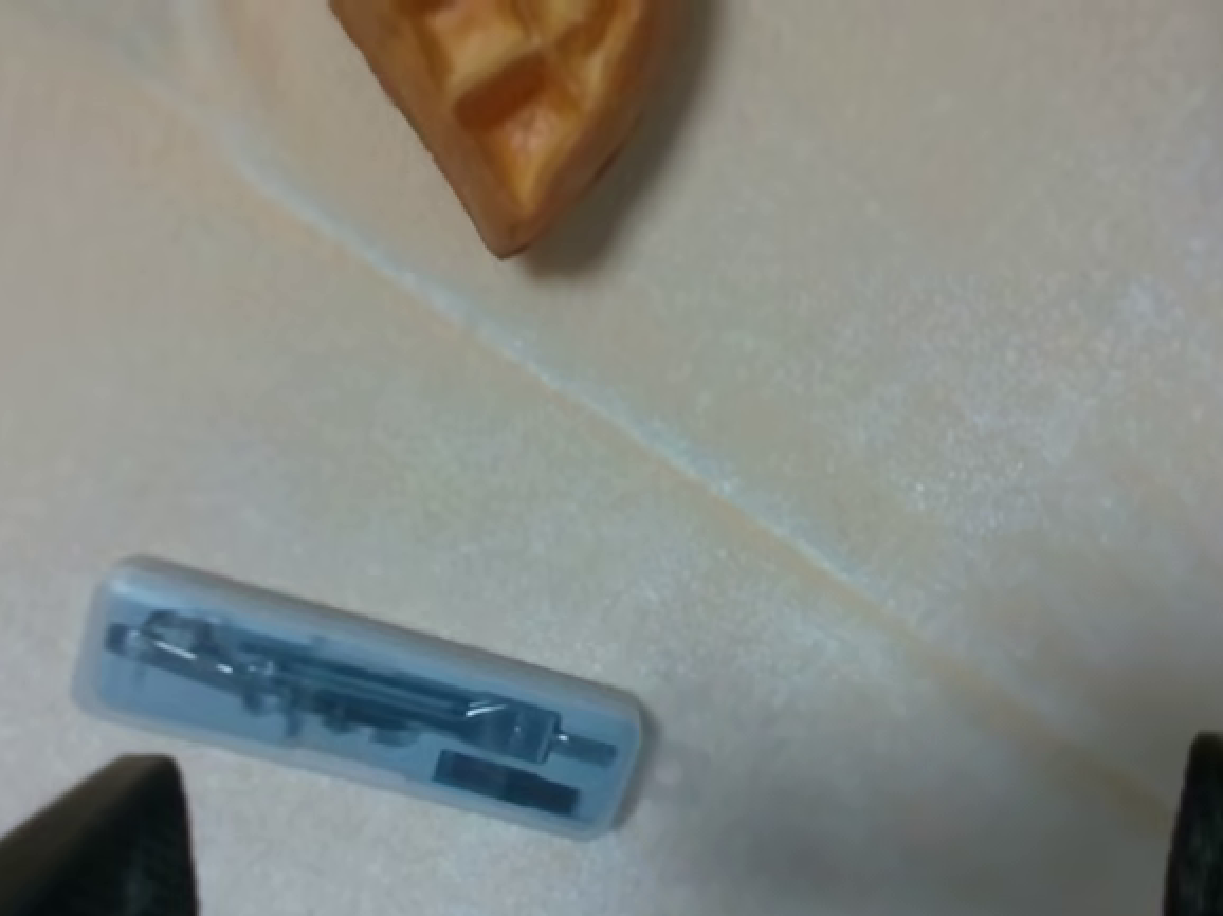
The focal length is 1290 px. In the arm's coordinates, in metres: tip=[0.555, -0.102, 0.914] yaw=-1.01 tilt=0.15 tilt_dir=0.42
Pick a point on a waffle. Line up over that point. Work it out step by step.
Waffle: pixel (523, 94)
Spot straight below the gripper: (612, 447)
Offset right in the picture ≈ -0.018 m
Offset up in the picture ≈ 0.073 m
Picture right, in the arm's axes = (cos(yaw), sin(yaw)) = (cos(-1.01), sin(-1.01)) = (0.532, -0.847)
Picture up, in the arm's axes = (-sin(yaw), cos(yaw)) = (0.847, 0.532)
Move = offset right · picture right + offset up · picture up = -0.018 · (0.532, -0.847) + 0.073 · (0.847, 0.532) = (0.052, 0.054) m
Target = tip + move = (0.555, -0.102) + (0.052, 0.054) = (0.607, -0.048) m
Length of the move = √(0.052² + 0.054²) = 0.075 m
Already lined up (within 0.02 m)? 0.075 ≥ 0.02, so no
